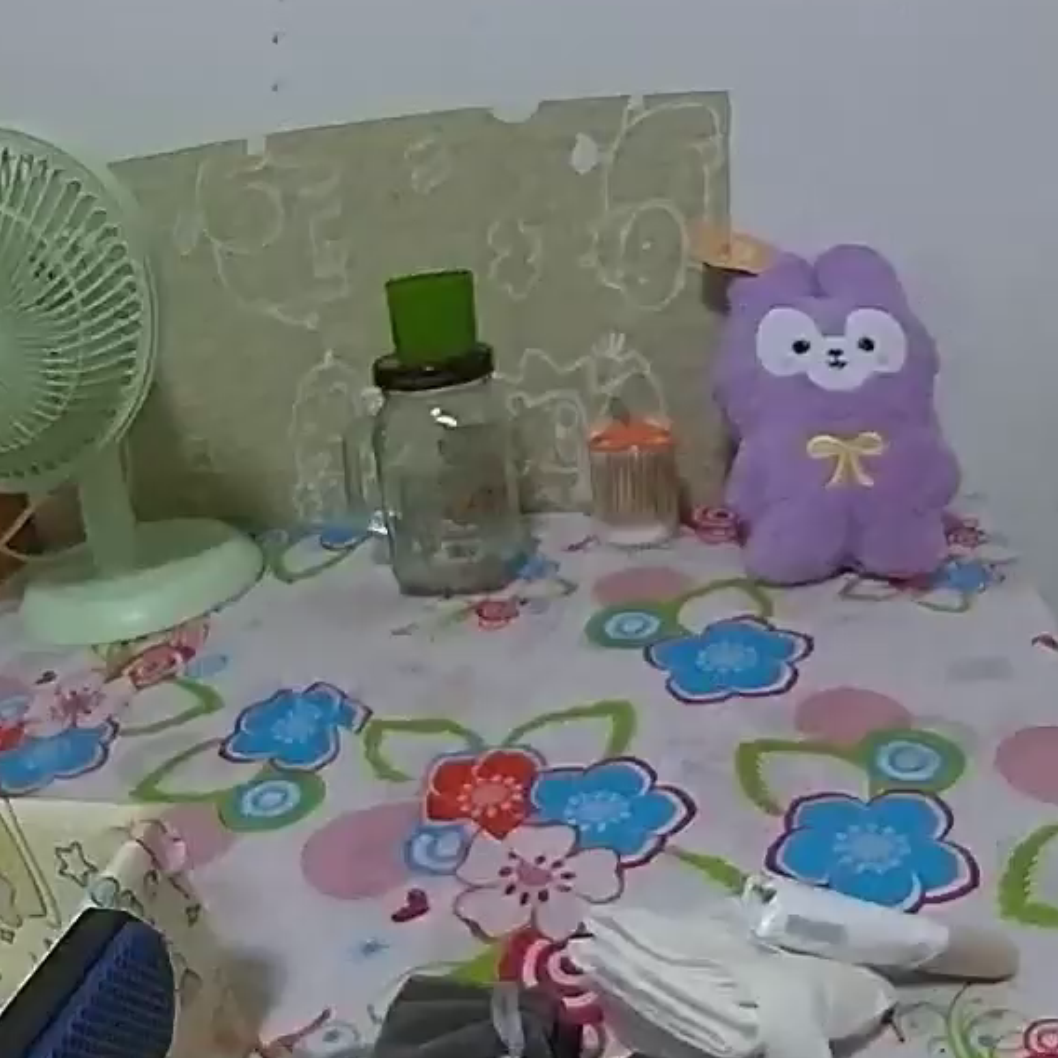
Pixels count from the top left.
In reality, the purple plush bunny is 12 centimeters wide.
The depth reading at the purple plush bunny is 66 centimeters.
